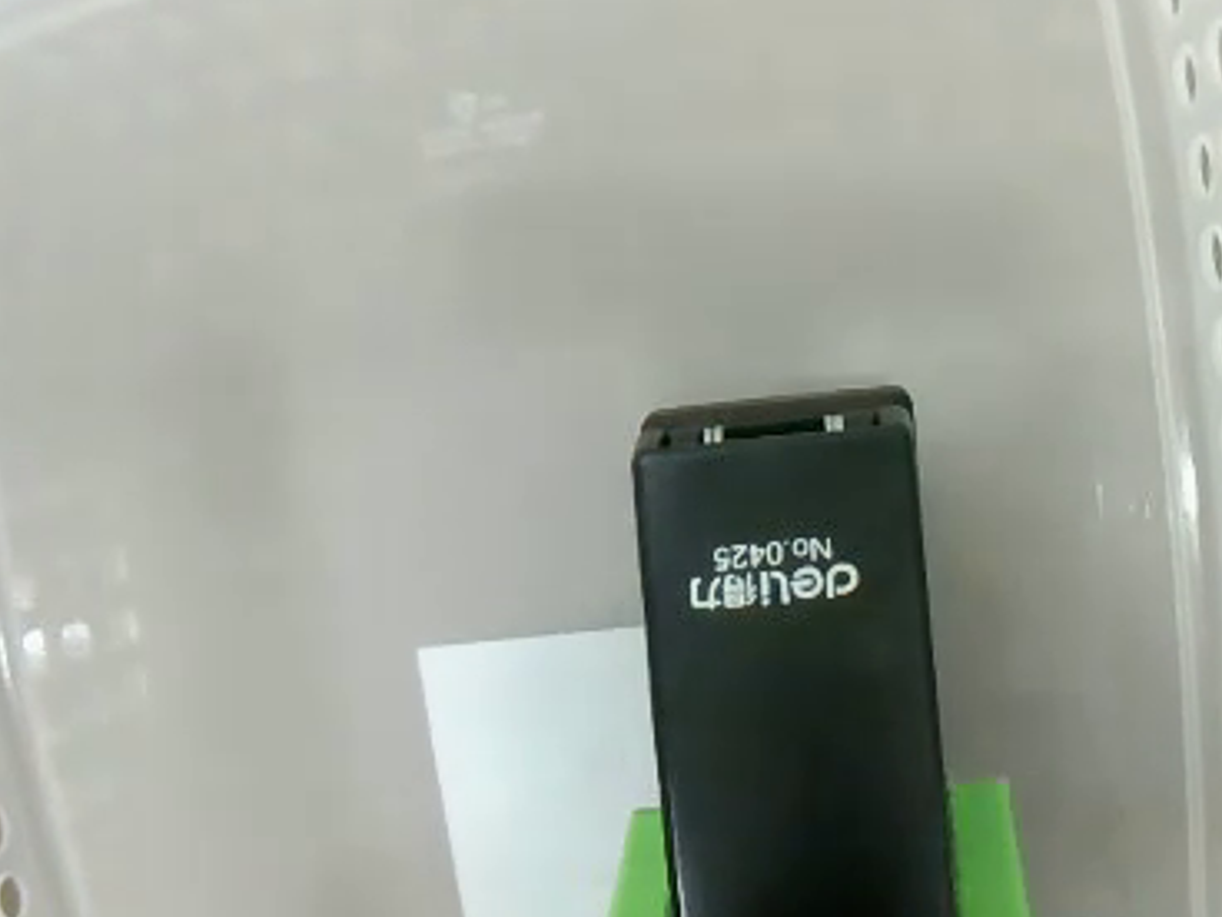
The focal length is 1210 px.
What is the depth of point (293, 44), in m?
0.158
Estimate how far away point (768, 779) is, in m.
0.112
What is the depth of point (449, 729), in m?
0.169
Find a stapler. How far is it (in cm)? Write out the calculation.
Pixel: (795, 785)
Endpoints: (667, 857), (951, 830)
Apparent span = √((951 − 667)² + (857 − 830)²) = 285 px
Actual span ≈ 2.7 cm
Distance = focal length × actual span / apparent span = 1210 × 2.7 / 285 = 11.5 cm
